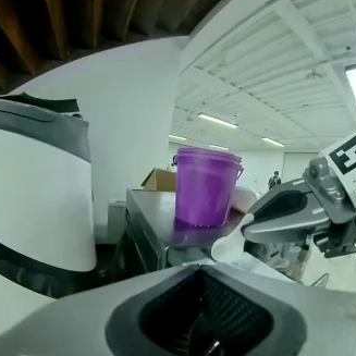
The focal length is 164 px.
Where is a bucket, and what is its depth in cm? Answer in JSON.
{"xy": [207, 185], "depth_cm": 34.5}
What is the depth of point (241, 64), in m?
2.054
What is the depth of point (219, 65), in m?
2.176
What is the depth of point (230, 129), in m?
4.761
